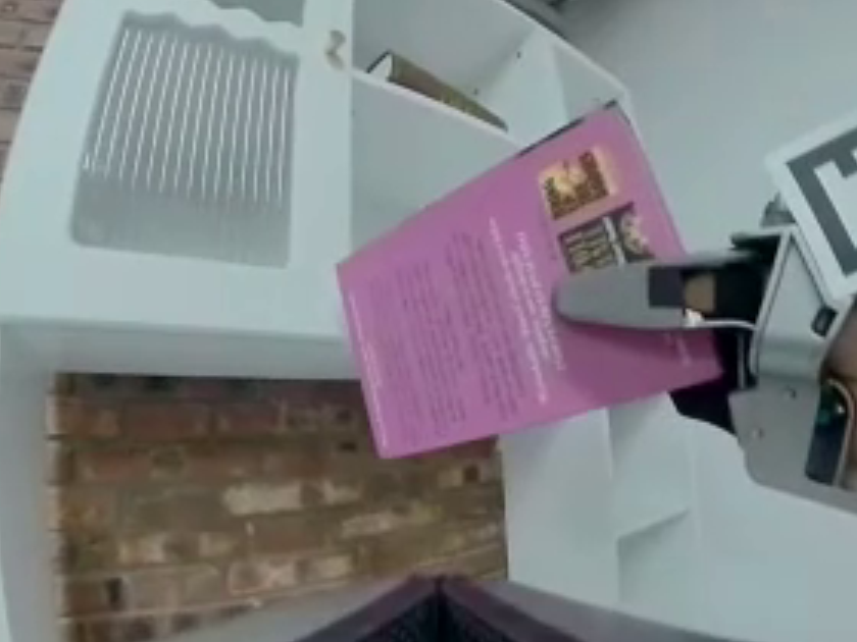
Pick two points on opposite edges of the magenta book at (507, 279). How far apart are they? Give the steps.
Actual size ≈ 15.7 cm
Endpoints: (476, 180), (552, 420)
Size in pixels = √((552 − 476)² + (420 − 180)²) = 252 px
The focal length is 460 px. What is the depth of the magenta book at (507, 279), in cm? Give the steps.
Distance = focal length × actual size ÷ size in pixels = 460 × 15.7 ÷ 252 = 28.7 cm
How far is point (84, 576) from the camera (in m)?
0.491
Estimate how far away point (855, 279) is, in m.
0.131
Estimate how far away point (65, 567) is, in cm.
48.0
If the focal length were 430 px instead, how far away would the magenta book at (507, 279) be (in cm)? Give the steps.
Distance = focal length × actual size ÷ size in pixels = 430 × 15.7 ÷ 252 = 26.8 cm
